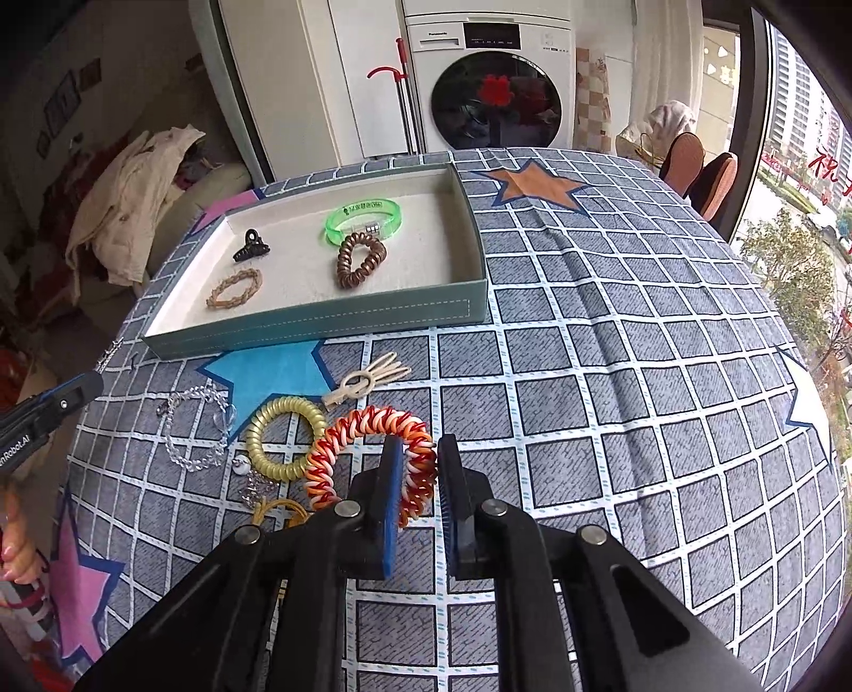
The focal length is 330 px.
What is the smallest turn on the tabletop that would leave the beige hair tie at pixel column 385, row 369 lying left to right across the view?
33 degrees

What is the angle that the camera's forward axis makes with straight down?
39 degrees

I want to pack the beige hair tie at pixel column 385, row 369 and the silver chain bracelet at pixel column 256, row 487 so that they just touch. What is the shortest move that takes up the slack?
5 cm

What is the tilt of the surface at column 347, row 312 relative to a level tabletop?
87 degrees

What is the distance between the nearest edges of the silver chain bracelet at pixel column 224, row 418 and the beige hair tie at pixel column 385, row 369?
7 cm

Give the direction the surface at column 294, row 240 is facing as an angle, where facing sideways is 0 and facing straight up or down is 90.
90 degrees

